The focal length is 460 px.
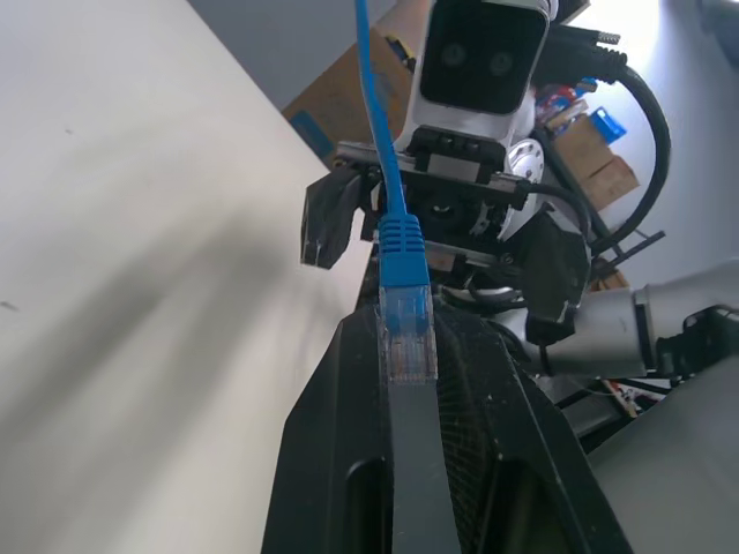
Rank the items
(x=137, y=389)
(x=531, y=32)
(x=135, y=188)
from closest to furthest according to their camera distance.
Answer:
(x=531, y=32), (x=137, y=389), (x=135, y=188)

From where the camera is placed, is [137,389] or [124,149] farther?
[124,149]

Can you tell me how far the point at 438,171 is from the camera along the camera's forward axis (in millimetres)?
178

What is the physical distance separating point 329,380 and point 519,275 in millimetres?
119

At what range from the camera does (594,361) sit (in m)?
0.335

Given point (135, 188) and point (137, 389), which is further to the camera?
point (135, 188)

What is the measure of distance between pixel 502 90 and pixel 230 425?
0.670 ft

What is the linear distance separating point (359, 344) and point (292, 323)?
271mm

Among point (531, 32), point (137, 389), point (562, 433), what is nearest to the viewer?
point (562, 433)

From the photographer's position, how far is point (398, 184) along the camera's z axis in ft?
0.398

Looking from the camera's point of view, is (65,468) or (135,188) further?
(135,188)

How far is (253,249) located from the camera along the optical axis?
362 mm

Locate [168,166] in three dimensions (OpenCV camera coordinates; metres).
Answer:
(-0.149, -0.083, 0.335)

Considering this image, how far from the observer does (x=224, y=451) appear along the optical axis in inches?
8.89

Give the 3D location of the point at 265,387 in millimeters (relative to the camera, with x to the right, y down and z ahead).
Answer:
(-63, 66, 276)

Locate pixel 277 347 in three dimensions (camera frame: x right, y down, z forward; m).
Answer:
(-0.063, 0.047, 0.311)

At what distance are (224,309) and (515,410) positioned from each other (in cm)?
25.2

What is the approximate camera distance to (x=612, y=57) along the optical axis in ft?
0.547

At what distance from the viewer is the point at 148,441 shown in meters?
0.198

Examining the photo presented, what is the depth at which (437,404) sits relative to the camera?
0.267 feet

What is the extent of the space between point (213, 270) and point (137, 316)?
7.7 centimetres

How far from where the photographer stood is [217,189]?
1.225ft

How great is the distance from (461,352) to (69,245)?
0.223 meters
